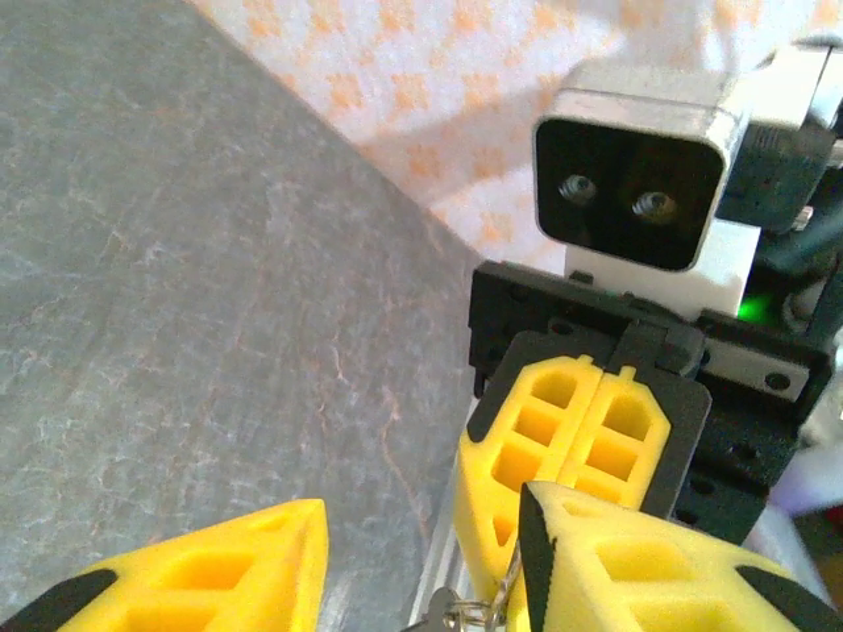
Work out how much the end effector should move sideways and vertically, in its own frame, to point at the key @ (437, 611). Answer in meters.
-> right by 0.004 meters; down by 0.040 meters
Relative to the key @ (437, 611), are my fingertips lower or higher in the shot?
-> higher
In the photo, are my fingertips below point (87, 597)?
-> no
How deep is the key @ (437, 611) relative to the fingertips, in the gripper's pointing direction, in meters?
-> 0.008 meters
